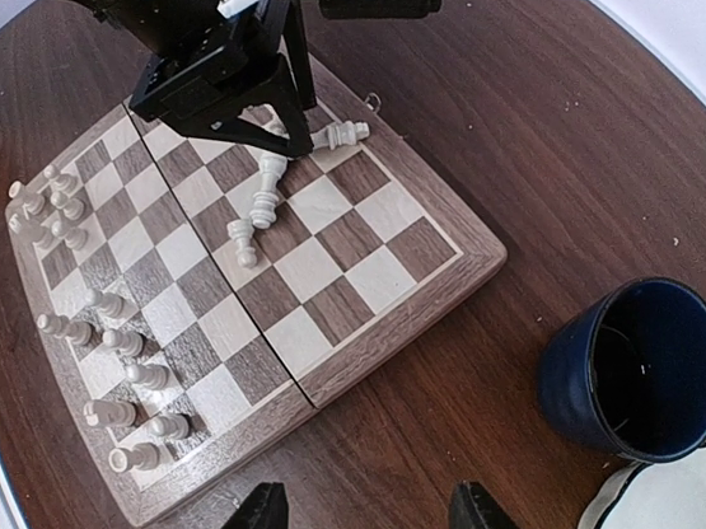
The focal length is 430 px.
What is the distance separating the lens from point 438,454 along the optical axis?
23.4 cm

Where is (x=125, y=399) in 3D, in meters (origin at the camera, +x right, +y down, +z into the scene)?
(-0.141, 0.083, 0.232)

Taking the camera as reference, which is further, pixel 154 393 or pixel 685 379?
pixel 154 393

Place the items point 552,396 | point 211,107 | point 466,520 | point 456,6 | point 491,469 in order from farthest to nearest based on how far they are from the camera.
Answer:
point 456,6, point 491,469, point 552,396, point 211,107, point 466,520

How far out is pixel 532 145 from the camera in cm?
29.5

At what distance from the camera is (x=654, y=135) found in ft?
0.963

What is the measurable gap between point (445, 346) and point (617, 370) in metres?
0.114

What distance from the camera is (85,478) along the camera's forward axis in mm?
240

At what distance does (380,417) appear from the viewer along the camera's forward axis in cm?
24.4

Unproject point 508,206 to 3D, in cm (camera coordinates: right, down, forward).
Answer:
(10.6, -4.0, 28.1)

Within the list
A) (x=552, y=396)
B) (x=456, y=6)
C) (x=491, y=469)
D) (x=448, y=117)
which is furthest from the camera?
(x=456, y=6)

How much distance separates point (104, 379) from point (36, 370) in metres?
0.095

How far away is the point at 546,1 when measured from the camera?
35.1cm

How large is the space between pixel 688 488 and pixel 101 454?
0.372m

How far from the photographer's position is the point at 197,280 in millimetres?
253

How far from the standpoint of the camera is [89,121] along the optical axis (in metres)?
0.342

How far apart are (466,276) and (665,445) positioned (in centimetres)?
14.6

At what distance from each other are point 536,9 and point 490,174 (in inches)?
8.38

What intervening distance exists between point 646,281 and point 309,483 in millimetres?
215

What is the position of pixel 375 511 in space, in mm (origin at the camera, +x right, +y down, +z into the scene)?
(13, 145, 225)

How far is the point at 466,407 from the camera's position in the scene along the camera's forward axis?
24.2 centimetres

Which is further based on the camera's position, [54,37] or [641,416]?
[54,37]

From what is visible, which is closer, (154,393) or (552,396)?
(552,396)
